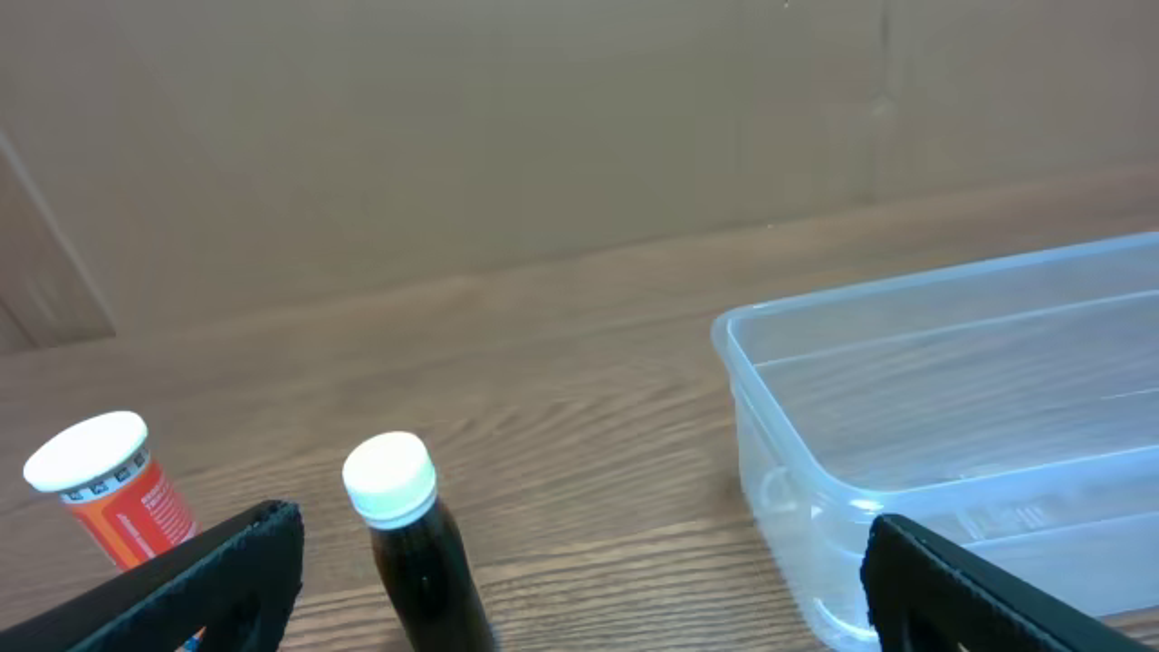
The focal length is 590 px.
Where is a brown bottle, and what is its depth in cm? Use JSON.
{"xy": [388, 471], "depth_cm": 20.2}
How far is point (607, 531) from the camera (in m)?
0.306
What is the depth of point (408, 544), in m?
0.201
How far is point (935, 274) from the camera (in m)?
0.286
